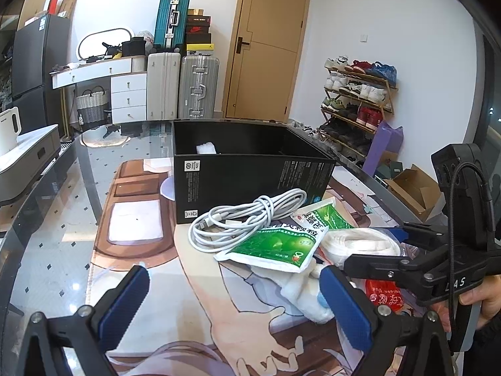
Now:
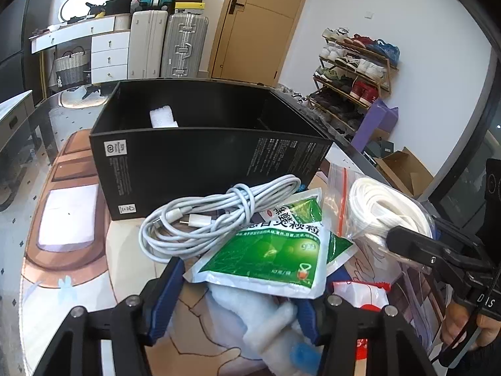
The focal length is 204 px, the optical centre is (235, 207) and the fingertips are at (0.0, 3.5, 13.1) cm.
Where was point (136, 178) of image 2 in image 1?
[202, 189]
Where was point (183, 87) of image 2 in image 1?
[220, 127]
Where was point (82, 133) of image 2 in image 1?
[133, 162]
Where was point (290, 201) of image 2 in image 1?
[312, 208]
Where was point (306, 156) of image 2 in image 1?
[318, 174]
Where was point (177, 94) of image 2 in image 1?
[215, 133]
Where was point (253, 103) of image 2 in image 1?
[274, 139]
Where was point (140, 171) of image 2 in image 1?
[205, 184]
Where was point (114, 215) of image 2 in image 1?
[180, 219]
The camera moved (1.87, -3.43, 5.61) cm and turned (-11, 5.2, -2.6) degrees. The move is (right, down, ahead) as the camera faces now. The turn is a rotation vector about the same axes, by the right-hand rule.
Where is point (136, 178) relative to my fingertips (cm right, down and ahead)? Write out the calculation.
In image 1: (202, 189)
Lens distortion: too large to triangulate
Depth by eye ~ 11.6 cm
Right of the camera ~ -6.2 cm
Down from the camera ~ -1.8 cm
From the fingertips = (right, down, depth) - fingertips = (-6.2, -1.8, 11.6) - (0.0, 3.5, 13.1) = (-6.2, -5.3, -1.5) cm
Would the fingertips close on that exact spot? no
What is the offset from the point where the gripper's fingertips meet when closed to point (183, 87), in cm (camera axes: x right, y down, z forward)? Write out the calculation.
In image 1: (220, 127)
Lens distortion: too large to triangulate
Depth by eye ~ 18.0 cm
Right of the camera ~ -5.4 cm
Down from the camera ~ -12.4 cm
From the fingertips = (right, down, depth) - fingertips = (-5.4, -12.4, 18.0) - (0.0, 3.5, 13.1) = (-5.4, -15.9, 4.9) cm
Would the fingertips close on that exact spot? no
